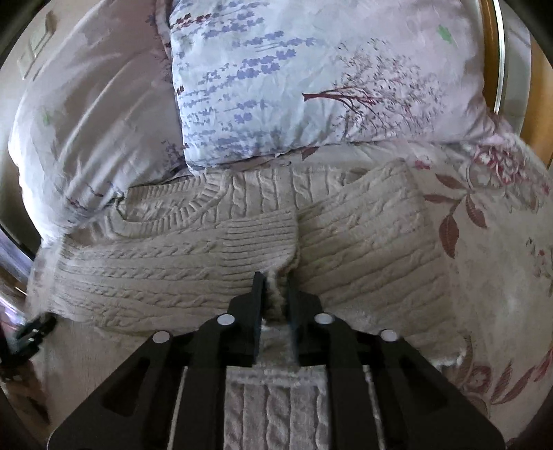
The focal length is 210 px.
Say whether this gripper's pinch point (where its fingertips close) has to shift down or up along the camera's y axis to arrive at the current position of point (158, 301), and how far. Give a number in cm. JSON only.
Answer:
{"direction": "down", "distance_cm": 2.4}

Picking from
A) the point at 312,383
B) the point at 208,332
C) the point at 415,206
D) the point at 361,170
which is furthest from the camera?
the point at 361,170

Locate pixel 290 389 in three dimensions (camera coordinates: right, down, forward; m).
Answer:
(0.007, 0.089, 0.090)

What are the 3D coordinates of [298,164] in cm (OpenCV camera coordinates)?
(2.2, -6.0, 20.5)

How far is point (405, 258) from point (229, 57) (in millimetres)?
216

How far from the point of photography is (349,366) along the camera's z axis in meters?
0.05

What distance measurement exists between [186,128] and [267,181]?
115mm

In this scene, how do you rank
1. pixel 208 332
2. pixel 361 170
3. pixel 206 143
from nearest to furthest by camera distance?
pixel 208 332
pixel 361 170
pixel 206 143

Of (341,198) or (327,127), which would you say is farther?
(327,127)

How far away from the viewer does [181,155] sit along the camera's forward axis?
0.25 meters

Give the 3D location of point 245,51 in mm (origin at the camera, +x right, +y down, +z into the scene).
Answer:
(-28, -157, 145)

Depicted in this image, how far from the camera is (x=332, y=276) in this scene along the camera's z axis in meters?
0.12

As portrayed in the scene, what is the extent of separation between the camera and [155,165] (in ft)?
0.79

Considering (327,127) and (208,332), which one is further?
(327,127)

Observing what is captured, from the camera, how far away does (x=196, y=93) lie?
176 mm

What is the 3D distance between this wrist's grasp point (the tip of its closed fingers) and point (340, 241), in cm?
4.8

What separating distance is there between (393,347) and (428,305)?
0.05 metres

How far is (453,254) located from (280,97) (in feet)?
0.62

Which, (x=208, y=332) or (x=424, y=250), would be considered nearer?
(x=208, y=332)

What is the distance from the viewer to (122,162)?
0.22 m

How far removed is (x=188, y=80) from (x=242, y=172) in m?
0.12

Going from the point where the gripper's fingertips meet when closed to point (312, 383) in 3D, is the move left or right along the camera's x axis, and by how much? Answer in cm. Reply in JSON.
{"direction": "right", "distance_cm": 1.8}

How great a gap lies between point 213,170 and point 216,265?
0.11 m

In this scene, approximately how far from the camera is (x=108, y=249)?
0.20 meters

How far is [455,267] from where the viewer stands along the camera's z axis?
0.351 ft

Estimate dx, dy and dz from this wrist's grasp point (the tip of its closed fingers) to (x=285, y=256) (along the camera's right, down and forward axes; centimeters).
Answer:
(0.5, -1.7, 0.6)

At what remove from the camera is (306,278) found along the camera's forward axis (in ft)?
0.41
